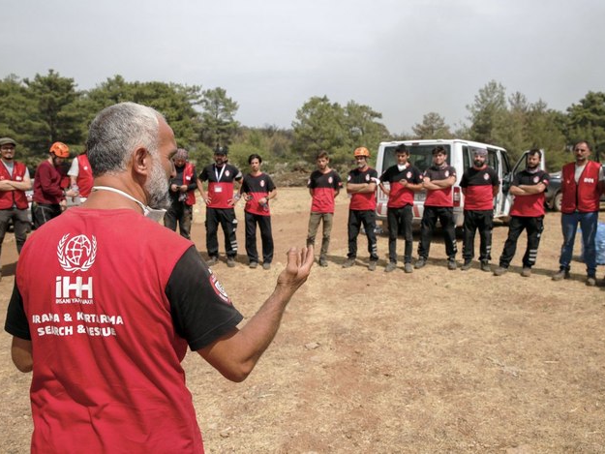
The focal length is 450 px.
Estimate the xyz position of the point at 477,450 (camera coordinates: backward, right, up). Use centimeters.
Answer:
(-292, 115, -147)

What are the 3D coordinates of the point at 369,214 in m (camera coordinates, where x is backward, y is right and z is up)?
(-8.00, 1.20, 0.23)

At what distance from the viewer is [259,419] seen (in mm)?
3324

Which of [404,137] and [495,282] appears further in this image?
[404,137]

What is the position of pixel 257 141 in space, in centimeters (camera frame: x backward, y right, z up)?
(-3261, -332, 622)

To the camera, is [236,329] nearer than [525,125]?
Yes

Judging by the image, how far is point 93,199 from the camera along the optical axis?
1.35 metres

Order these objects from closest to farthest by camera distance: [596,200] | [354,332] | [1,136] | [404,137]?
[354,332], [596,200], [1,136], [404,137]

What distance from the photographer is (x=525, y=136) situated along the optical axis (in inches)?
1323

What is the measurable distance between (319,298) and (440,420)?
123 inches

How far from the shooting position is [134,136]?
4.57 feet

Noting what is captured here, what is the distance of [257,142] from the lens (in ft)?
107

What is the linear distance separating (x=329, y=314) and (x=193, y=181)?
413 centimetres

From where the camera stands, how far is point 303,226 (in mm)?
12891

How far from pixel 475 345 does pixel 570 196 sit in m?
3.81

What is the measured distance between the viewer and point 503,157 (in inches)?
436

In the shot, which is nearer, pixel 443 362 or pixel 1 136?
pixel 443 362

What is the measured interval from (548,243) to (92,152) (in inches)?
415

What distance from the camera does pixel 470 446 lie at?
9.74 feet

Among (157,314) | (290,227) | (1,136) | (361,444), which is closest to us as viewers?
(157,314)

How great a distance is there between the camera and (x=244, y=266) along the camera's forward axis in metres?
8.20

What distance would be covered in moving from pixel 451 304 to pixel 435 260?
2.71 meters

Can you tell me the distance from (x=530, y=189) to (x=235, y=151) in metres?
22.7
